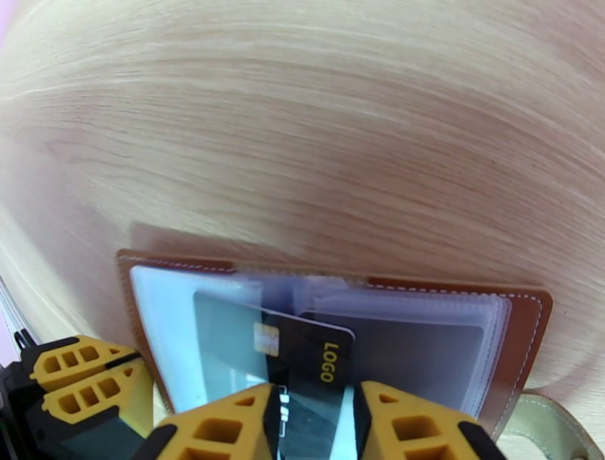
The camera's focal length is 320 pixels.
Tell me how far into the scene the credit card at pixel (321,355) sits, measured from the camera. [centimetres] 9.0 centimetres, roughly.
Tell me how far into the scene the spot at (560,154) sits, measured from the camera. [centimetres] 6.3 centimetres, roughly.
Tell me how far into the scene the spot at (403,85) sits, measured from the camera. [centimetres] 7.4 centimetres, roughly.
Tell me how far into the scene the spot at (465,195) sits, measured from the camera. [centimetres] 7.7 centimetres, roughly.
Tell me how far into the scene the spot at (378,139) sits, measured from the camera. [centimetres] 8.1 centimetres, roughly.
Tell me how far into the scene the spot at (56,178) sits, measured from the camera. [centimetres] 14.3 centimetres, roughly.
